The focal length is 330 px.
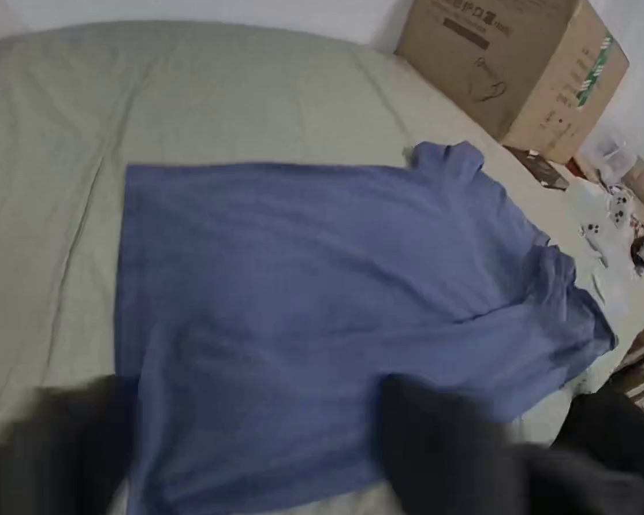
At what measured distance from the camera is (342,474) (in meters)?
0.215

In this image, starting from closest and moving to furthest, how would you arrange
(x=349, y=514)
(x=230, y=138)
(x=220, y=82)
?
(x=349, y=514), (x=230, y=138), (x=220, y=82)

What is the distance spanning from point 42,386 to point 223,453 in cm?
14.7

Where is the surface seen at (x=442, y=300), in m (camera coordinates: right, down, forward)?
(0.137, 0.049, 0.359)

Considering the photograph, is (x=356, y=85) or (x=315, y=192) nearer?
(x=315, y=192)

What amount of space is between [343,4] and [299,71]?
52.0cm

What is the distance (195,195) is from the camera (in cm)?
33.4

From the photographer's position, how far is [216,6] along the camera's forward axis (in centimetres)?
75.6

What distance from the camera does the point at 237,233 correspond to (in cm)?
32.1

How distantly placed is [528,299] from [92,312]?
518mm

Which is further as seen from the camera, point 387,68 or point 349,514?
point 387,68

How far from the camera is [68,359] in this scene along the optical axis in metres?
0.193

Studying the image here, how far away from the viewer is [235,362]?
24.4 centimetres

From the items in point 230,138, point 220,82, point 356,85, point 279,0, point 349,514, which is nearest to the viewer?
point 349,514

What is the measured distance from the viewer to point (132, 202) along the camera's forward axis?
0.300 m

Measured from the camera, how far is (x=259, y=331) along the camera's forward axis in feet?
0.876

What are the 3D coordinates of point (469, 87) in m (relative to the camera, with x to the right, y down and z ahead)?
(0.472, -0.497, 0.862)

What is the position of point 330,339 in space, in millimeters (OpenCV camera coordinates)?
(8, 72, 285)

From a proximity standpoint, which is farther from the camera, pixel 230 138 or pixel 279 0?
pixel 279 0

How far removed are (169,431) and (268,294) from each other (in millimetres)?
145

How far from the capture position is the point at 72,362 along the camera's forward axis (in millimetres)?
193

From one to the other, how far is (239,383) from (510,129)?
3.005ft
